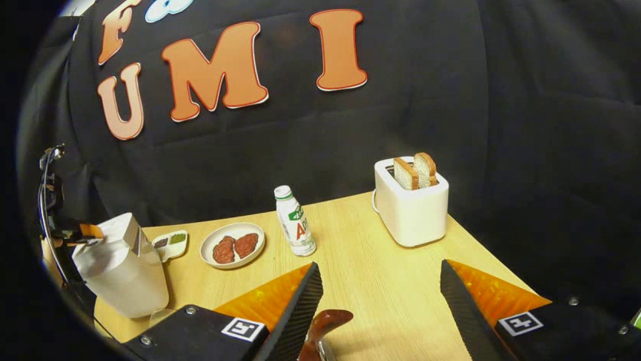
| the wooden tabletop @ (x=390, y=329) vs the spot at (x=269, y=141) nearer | The wooden tabletop @ (x=390, y=329) |
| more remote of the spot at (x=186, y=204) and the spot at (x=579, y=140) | The spot at (x=186, y=204) |
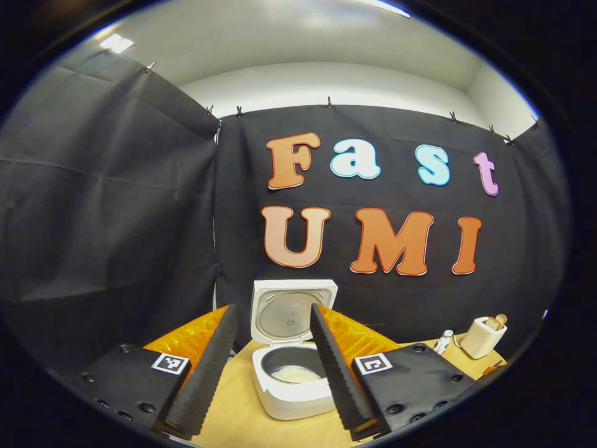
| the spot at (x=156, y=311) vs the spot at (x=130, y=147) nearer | The spot at (x=130, y=147) |
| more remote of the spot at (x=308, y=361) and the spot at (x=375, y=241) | The spot at (x=375, y=241) |
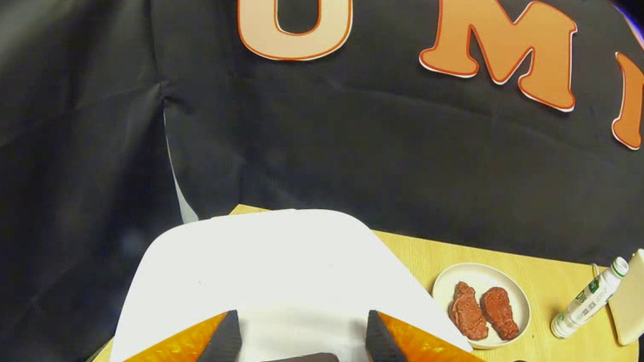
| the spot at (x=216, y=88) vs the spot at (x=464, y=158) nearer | The spot at (x=464, y=158) |
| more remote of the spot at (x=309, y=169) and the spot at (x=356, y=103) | The spot at (x=309, y=169) |
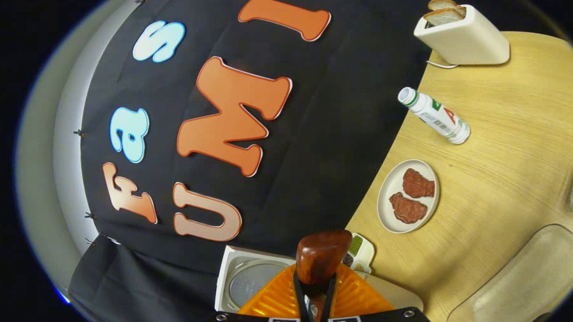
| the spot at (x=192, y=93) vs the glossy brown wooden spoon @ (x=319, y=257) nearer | The glossy brown wooden spoon @ (x=319, y=257) |
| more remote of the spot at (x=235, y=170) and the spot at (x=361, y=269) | The spot at (x=235, y=170) |
